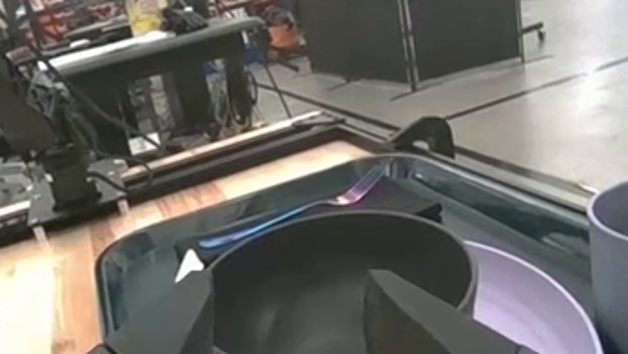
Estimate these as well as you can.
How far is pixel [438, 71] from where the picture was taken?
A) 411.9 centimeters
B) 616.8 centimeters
A
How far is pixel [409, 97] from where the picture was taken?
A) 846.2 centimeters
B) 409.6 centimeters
B
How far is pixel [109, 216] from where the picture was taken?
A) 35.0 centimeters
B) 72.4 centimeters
B
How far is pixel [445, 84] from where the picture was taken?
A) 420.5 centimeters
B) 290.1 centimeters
A
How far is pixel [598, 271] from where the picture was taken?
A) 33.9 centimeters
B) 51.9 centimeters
A
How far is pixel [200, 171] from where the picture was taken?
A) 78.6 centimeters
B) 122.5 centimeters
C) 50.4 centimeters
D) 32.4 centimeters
A
